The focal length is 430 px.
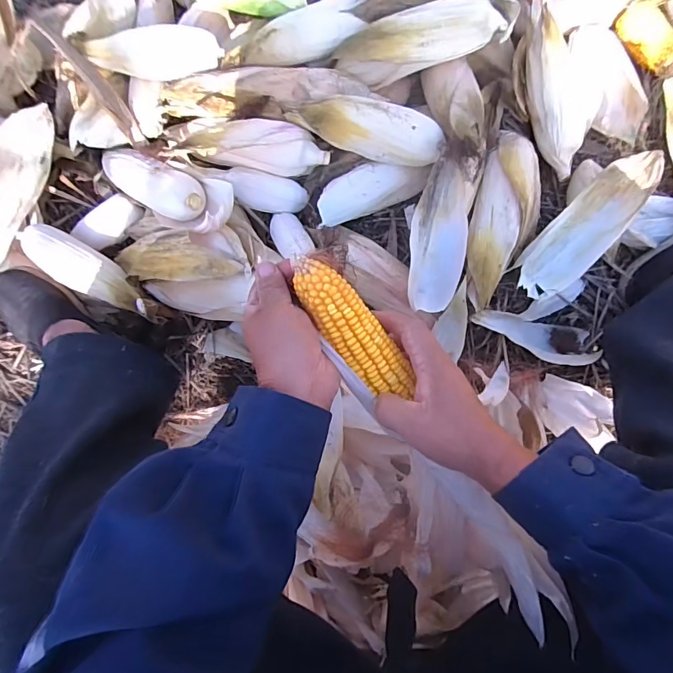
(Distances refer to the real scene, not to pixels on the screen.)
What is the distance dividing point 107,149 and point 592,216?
0.652 metres

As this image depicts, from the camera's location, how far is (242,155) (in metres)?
0.554

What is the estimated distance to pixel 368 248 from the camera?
1.791ft

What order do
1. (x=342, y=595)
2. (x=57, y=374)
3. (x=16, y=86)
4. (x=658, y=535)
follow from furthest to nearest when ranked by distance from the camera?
1. (x=16, y=86)
2. (x=342, y=595)
3. (x=57, y=374)
4. (x=658, y=535)

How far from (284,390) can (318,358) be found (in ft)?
0.117

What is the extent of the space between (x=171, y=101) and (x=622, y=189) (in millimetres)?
576

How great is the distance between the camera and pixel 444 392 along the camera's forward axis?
305 millimetres

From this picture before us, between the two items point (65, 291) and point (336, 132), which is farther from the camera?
point (65, 291)

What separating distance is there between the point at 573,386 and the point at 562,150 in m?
0.304

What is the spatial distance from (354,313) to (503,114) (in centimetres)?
46.1

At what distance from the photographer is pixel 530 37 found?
0.569 meters

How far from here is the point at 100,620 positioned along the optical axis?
0.225 m

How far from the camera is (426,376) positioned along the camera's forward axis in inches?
12.31

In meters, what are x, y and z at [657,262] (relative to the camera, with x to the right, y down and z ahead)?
(0.415, -0.095, 0.558)

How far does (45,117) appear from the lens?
56.1 cm

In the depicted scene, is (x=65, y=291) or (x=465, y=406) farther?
(x=65, y=291)

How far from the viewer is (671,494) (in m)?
0.261

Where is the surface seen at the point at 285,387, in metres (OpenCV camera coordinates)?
(-0.035, 0.035, 0.297)

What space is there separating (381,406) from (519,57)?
21.52 inches

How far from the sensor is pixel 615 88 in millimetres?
596

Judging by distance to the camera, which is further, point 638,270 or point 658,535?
point 638,270

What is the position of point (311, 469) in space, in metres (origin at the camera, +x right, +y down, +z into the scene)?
(-0.018, 0.095, 0.309)

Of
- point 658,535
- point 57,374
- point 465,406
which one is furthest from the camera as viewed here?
point 57,374
